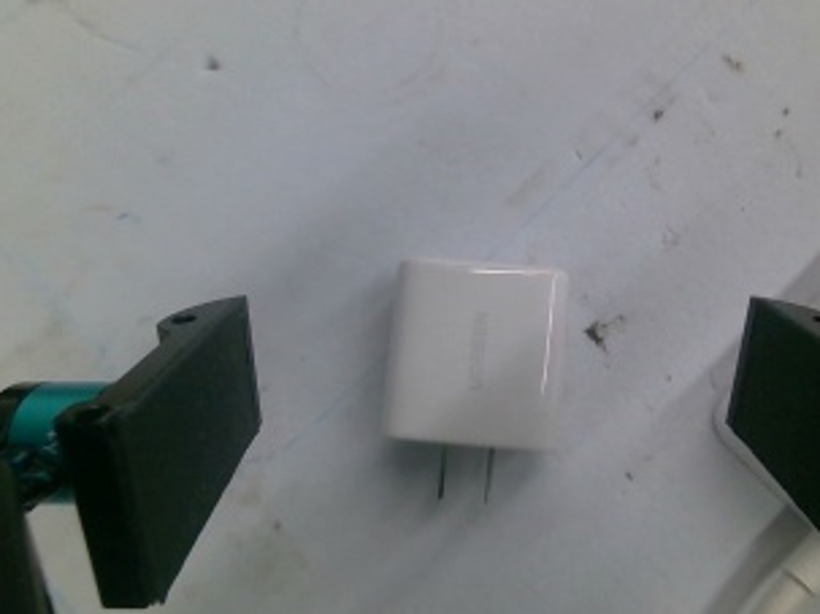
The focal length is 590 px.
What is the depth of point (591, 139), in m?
0.189
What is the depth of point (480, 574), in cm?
16.7
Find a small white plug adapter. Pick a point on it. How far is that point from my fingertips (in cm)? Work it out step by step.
Where the fingertips would meet: pixel (491, 360), depth: about 11.4 cm
Small white plug adapter: pixel (477, 312), depth: about 15.3 cm
Ahead = object depth - fingertip depth = 15.3 - 11.4 = 3.9 cm
Right of the fingertips: about 0.0 cm
Down from the fingertips: about -1.0 cm
Total distance = sqrt(ahead^2 + right^2 + down^2) = sqrt(3.9^2 + 0.0^2 + (-1.0)^2) = 4.0 cm
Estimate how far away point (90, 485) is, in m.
0.068
